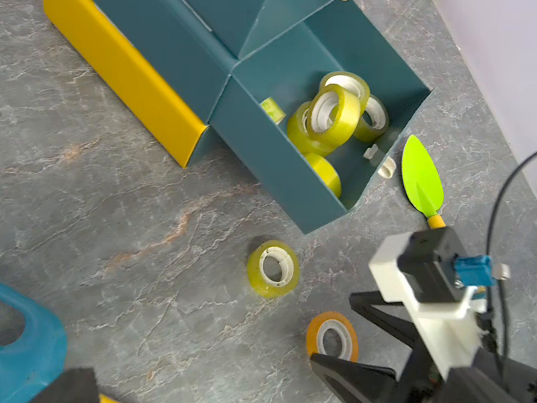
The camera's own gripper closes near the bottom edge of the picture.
### Depth reading at the open drawer located at (x=268, y=157) (mm)?
279 millimetres

### Need the left-right offset of the open drawer located at (x=268, y=157) wrt the fingertips. Use mm.
4 millimetres to the right

